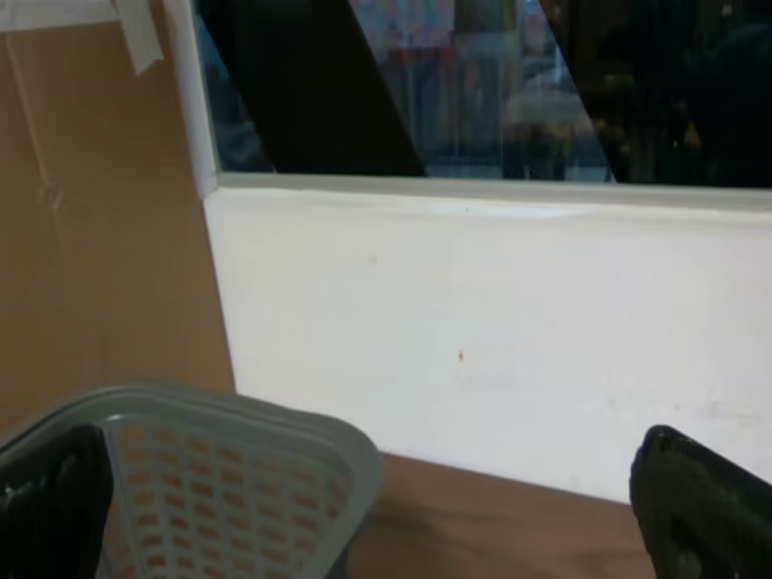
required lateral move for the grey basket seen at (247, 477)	left
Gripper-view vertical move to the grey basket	down
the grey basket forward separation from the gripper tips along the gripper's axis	28.3 cm
